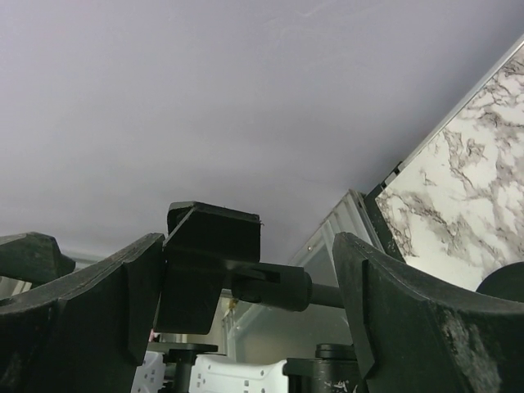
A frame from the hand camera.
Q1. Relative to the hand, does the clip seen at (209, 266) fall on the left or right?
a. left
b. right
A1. a

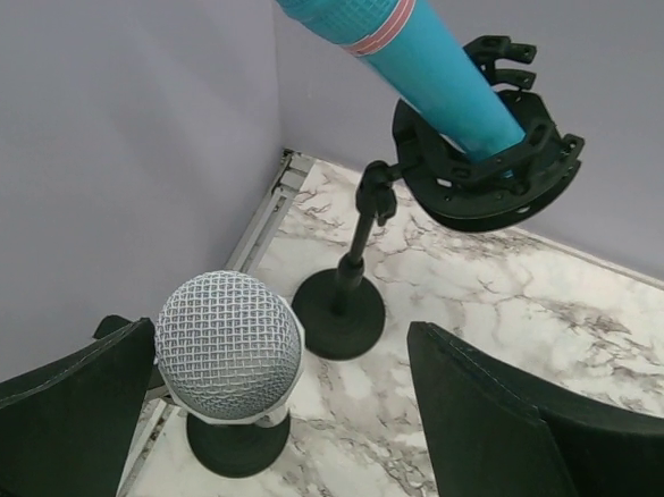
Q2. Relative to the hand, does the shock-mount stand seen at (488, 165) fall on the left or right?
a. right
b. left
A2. a

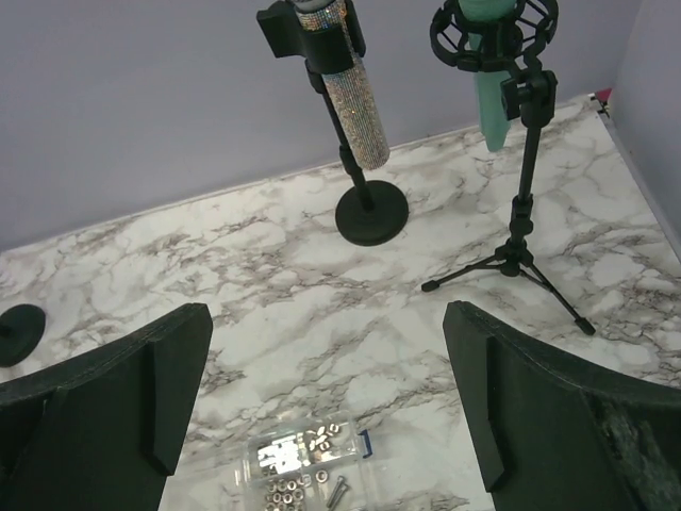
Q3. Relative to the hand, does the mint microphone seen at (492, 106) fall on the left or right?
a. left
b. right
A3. b

